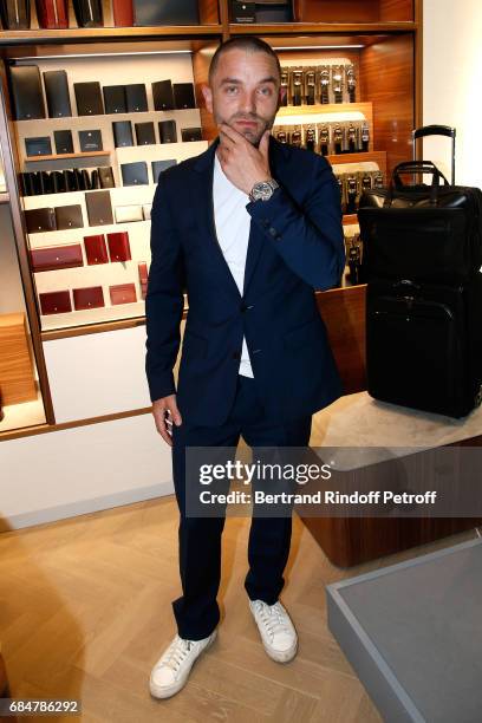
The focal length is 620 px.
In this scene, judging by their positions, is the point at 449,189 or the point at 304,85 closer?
the point at 449,189

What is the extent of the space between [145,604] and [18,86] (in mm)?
1982

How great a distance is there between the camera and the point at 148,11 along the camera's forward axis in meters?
2.30

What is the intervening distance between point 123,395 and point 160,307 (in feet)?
3.44

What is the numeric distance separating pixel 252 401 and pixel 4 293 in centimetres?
161

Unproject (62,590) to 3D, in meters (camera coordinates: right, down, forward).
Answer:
(-0.64, 0.81, 2.19)

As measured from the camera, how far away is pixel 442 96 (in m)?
2.75

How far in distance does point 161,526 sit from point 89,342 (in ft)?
2.68

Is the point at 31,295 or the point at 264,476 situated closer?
the point at 264,476

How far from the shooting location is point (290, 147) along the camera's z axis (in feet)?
5.24

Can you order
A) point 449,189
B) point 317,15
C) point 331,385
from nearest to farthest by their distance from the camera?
point 331,385, point 449,189, point 317,15

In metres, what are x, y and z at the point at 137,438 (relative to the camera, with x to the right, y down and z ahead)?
(-0.45, 0.34, 2.68)

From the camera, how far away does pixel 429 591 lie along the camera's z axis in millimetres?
1354

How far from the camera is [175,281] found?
1640mm

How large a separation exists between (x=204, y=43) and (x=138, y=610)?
2.15m

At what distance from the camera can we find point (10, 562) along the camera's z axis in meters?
2.36

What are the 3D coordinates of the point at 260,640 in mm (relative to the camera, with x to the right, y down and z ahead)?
(60, 862, 1900)

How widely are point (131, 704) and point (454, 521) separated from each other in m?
1.28

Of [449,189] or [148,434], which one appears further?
[148,434]

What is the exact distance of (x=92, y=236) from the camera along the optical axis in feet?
8.59

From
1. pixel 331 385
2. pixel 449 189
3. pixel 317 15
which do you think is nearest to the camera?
pixel 331 385

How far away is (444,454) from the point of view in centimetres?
215

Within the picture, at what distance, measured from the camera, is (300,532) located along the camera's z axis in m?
2.43
